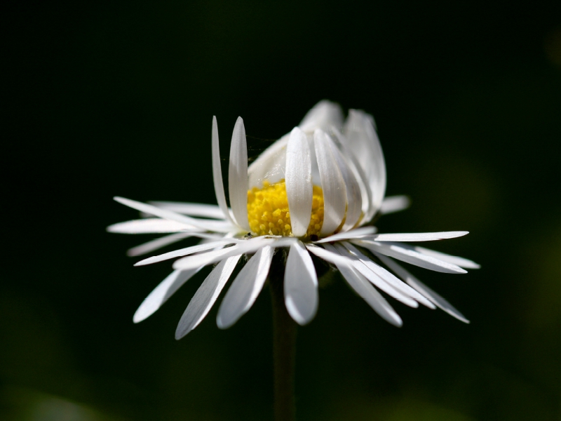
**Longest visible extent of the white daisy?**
0.022 meters

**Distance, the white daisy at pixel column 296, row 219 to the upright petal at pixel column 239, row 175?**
0.004 meters

